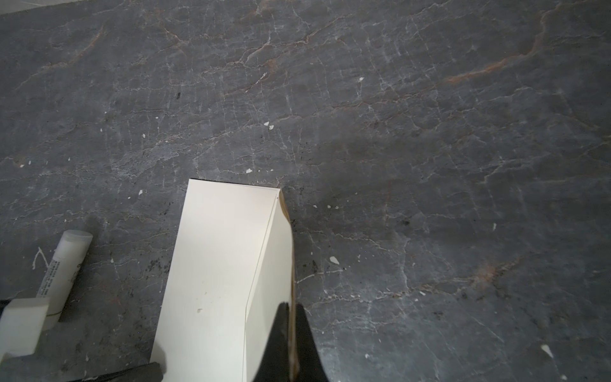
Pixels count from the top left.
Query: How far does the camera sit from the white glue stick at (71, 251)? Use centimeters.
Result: Approx. 23 centimeters.
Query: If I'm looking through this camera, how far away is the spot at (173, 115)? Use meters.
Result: Approx. 0.27 meters.
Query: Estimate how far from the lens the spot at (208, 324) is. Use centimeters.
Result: Approx. 21 centimeters.
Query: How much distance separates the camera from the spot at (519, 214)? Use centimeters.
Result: Approx. 18 centimeters.
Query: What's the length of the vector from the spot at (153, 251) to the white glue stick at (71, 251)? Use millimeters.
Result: Approx. 89 millimeters.
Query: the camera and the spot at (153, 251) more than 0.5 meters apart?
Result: No.
